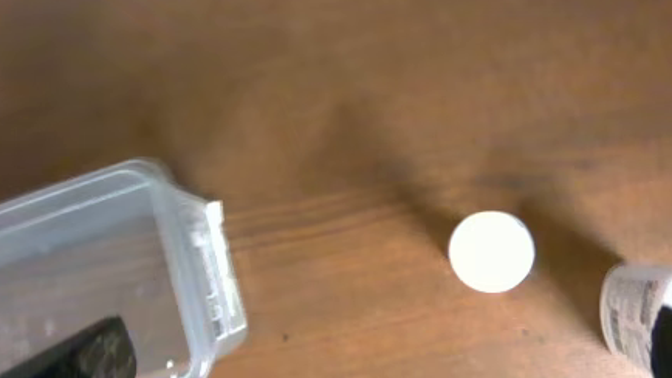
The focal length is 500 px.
How far apart are the fingertips and the white cap at (491,245)?
Options: 8.3 cm | 5.2 cm | 13.3 cm | 21.4 cm
-> 13.3 cm
